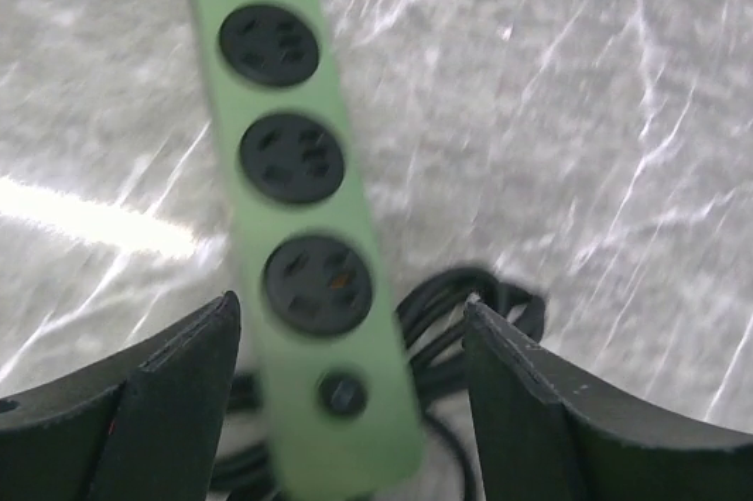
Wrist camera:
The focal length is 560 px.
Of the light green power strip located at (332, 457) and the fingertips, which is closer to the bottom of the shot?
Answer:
The light green power strip located at (332, 457).
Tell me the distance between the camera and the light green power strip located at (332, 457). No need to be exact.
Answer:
164 mm.
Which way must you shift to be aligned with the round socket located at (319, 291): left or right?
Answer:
Left.
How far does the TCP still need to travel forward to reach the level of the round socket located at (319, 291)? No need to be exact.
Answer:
18 mm.
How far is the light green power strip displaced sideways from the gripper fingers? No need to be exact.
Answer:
6 mm to the left.
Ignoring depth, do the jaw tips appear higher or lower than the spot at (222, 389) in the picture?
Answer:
Higher.
